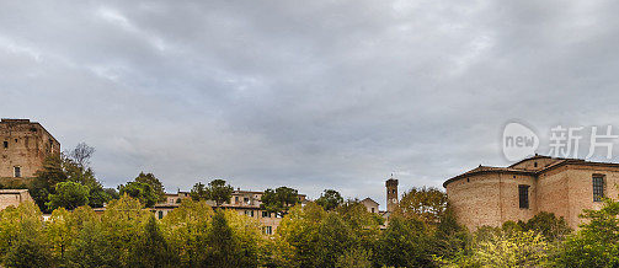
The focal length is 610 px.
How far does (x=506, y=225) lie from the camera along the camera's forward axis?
72587mm

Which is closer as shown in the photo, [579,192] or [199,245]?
[199,245]

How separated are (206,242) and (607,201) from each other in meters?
31.1

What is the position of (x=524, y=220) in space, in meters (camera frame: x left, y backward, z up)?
(-27.95, -80.05, -11.32)

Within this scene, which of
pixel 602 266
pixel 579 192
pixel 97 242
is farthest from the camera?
pixel 579 192

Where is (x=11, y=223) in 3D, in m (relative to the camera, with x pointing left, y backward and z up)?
(26.57, -52.80, -7.96)

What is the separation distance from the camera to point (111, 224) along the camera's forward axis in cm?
5323

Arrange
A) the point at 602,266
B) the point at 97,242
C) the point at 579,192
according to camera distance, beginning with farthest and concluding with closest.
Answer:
the point at 579,192 > the point at 97,242 > the point at 602,266

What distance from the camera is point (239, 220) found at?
55476 millimetres

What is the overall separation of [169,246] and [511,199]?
48.3 meters

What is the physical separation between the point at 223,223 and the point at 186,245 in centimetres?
435

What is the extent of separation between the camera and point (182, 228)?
53937 millimetres

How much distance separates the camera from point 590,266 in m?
39.1

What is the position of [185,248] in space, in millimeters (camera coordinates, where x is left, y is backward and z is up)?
(11071, -53272, -10234)

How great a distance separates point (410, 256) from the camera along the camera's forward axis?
180ft

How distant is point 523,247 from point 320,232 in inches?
675

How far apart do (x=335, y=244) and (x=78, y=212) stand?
24317 mm

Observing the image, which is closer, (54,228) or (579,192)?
(54,228)

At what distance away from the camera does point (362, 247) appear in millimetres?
51936

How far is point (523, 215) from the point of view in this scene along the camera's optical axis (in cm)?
8056

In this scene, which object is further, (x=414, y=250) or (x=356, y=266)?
(x=414, y=250)

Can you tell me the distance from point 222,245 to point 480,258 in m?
21.1

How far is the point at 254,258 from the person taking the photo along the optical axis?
53.8m
